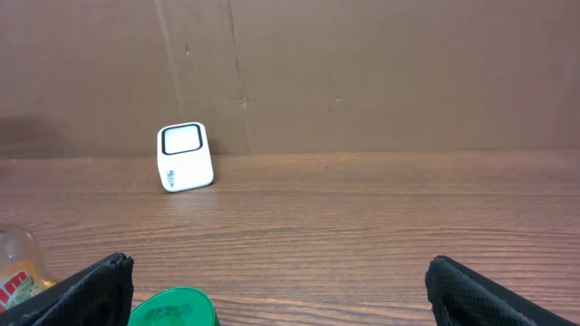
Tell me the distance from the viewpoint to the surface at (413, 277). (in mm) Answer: approx. 318 millimetres
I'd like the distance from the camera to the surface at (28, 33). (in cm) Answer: approx. 61.4 centimetres
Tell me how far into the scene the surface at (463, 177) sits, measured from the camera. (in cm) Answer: approx. 49.7 centimetres
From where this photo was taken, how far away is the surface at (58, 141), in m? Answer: approx. 0.722 metres
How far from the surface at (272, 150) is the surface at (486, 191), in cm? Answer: approx. 39.9 centimetres
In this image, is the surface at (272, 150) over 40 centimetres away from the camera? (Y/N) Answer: Y
